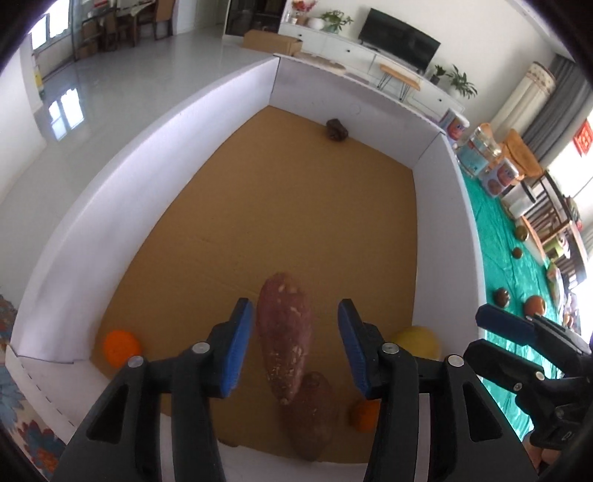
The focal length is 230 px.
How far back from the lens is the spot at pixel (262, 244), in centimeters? Its depth is about 22.0 cm.
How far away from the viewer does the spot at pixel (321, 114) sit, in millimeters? I'd estimate 335 mm.
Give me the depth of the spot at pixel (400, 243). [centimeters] The camera is 26.8 cm from the spot at pixel (400, 243).
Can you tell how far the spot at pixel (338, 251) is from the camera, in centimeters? 23.8 cm from the camera.
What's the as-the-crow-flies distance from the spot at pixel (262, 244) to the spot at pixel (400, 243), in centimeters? About 17.2 cm apart.
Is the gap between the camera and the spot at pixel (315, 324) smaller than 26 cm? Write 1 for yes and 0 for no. 1
